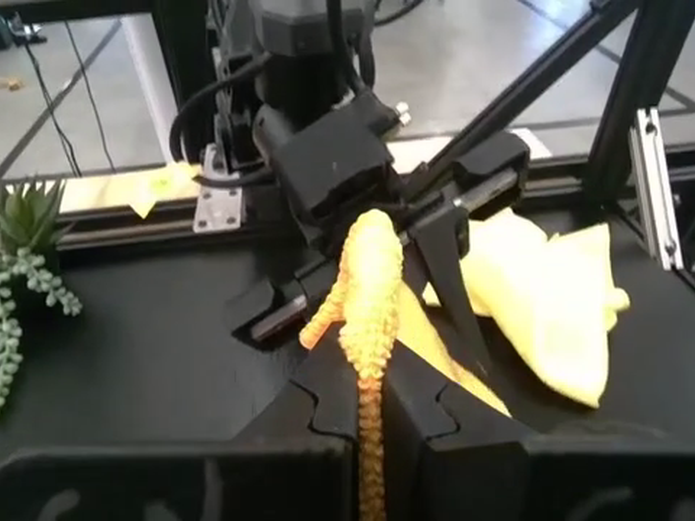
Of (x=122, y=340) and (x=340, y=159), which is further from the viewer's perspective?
(x=122, y=340)

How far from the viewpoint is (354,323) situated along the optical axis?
92 mm

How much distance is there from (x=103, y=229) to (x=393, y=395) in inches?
20.35

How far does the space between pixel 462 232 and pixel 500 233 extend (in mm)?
182

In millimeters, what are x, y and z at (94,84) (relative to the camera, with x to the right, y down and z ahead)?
(-1792, -1249, 3186)

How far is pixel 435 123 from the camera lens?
102.26 inches

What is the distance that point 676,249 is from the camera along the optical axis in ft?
1.502

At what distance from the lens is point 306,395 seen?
7.0 centimetres

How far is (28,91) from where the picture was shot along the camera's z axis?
10.356 feet

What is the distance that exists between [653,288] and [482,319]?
157mm

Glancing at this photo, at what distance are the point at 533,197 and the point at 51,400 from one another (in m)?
0.499

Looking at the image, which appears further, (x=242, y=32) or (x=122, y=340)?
(x=122, y=340)

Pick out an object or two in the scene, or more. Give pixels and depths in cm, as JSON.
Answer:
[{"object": "orange towel", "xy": [364, 348], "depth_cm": 8.7}]

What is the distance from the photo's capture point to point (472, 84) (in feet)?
9.645

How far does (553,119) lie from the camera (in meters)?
2.583

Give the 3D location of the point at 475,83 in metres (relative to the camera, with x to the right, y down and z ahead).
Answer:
(0.785, -1.096, 2.957)

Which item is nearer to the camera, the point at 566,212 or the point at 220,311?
the point at 220,311

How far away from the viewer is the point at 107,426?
13.36 inches
